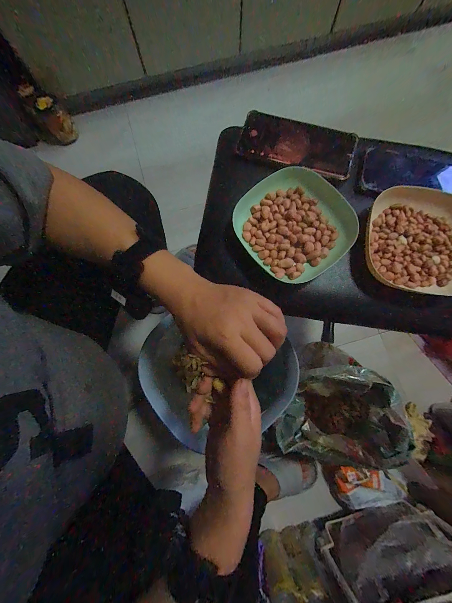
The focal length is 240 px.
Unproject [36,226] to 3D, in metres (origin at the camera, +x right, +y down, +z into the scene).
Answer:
(-0.188, -0.075, 0.236)

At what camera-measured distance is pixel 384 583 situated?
45.3cm

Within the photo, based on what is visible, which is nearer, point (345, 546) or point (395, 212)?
point (395, 212)

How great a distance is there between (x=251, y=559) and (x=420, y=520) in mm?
398

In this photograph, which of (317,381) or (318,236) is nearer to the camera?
(318,236)

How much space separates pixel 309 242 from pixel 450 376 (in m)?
0.749

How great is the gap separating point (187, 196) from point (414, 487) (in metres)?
1.201

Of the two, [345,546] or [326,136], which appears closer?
[326,136]

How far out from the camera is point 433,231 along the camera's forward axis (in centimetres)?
31.5

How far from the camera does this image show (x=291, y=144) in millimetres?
340

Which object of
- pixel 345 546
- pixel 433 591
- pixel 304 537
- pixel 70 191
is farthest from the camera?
pixel 304 537

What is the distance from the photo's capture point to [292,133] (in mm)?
342

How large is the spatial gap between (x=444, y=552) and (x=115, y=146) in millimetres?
1407

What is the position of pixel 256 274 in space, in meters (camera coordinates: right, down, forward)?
(0.041, -0.036, 0.314)

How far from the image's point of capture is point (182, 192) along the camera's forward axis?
3.221 ft

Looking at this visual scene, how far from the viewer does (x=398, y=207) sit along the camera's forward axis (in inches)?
12.60

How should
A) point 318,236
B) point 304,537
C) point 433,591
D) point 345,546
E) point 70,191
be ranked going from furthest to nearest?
point 304,537 > point 345,546 > point 433,591 > point 318,236 > point 70,191

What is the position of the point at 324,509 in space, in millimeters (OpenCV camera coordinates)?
(273, 579, 664)

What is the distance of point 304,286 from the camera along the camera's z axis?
0.321 metres

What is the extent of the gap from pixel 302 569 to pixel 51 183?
0.873m

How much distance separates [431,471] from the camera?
618 millimetres

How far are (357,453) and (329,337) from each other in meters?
0.312

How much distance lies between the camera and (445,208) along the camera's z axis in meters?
0.323
